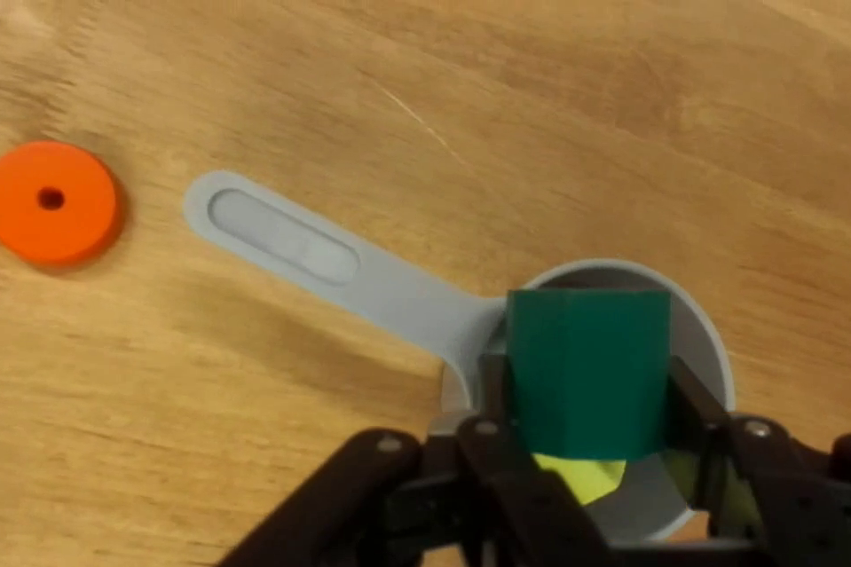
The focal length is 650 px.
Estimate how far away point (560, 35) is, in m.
0.254
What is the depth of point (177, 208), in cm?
21.4
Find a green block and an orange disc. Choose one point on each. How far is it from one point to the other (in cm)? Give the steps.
Green block: pixel (587, 335), depth ≈ 14.6 cm
Orange disc: pixel (51, 202), depth ≈ 19.8 cm
Difference across the image ≈ 15.8 cm
Depth difference = 19.8 - 14.6 = 5.2 cm
Total distance = sqrt(difference across the image^2 + depth difference^2) = sqrt(15.8^2 + 5.2^2) = 16.6 cm
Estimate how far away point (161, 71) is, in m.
0.214
